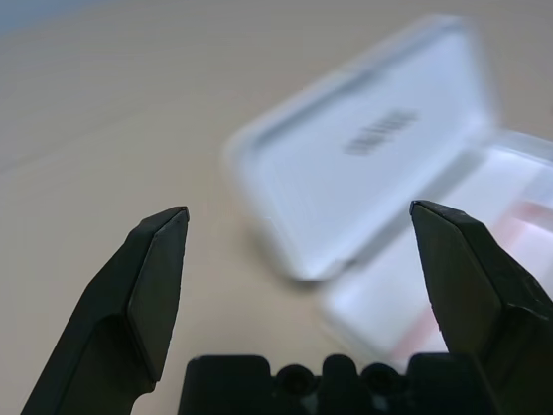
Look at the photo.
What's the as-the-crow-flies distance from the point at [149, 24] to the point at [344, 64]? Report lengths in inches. Straight line: 14.6 inches.
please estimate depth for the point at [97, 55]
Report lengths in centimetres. 55.2 centimetres from the camera.
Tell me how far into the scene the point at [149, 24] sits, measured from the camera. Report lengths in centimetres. Approximately 62.6 centimetres.
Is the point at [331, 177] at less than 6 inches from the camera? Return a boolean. false
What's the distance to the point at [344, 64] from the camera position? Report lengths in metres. The depth is 0.424 metres.
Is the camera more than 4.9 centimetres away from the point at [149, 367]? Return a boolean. true
